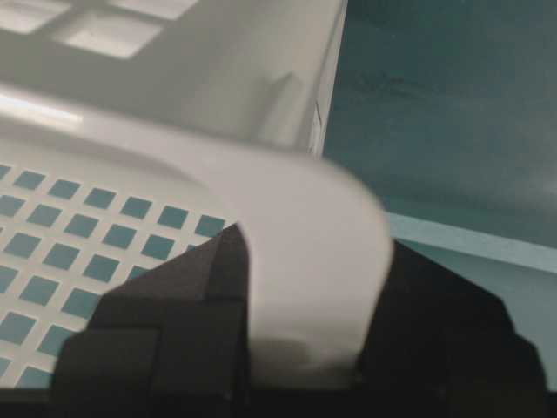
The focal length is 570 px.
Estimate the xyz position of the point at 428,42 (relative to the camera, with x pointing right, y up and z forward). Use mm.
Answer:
(55, 61, 194)

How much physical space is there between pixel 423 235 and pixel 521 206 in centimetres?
4.1

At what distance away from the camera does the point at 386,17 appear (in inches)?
7.57

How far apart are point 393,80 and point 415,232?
69mm

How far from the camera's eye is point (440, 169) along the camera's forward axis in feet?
0.721

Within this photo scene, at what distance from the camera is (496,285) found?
0.247m

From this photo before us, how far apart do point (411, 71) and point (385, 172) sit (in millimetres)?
43

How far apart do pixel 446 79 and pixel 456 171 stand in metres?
0.038

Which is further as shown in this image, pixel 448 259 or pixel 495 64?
pixel 448 259

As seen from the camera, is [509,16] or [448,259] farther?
[448,259]

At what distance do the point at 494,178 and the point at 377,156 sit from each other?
0.047 m

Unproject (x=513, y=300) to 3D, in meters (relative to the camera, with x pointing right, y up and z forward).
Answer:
(0.110, -0.037, 0.250)

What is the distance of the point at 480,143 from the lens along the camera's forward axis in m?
0.210

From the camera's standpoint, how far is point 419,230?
0.238 m

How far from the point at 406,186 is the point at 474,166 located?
0.027 metres

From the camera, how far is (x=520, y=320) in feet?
0.837

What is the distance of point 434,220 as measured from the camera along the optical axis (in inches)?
9.19

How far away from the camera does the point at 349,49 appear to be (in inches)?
7.90

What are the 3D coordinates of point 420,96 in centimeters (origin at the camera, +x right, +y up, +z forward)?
(5.6, 4.5, 20.5)

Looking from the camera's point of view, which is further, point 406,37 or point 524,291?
point 524,291

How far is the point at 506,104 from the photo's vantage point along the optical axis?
20.0 centimetres
